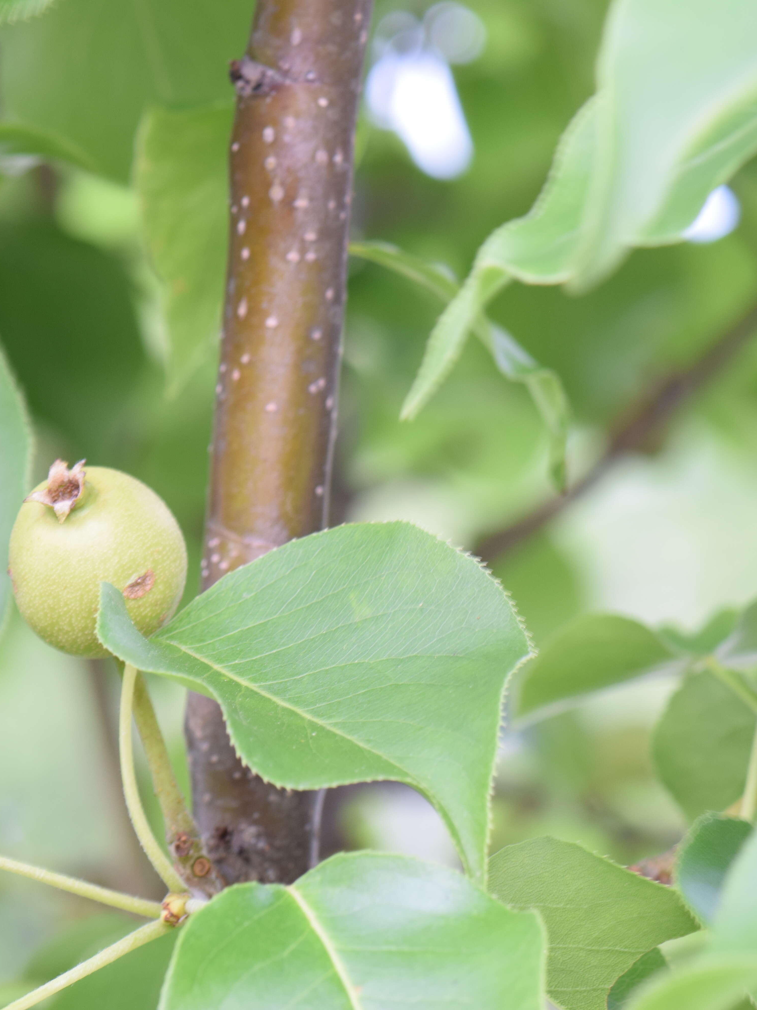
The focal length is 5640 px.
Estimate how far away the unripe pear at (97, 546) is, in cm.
86.7
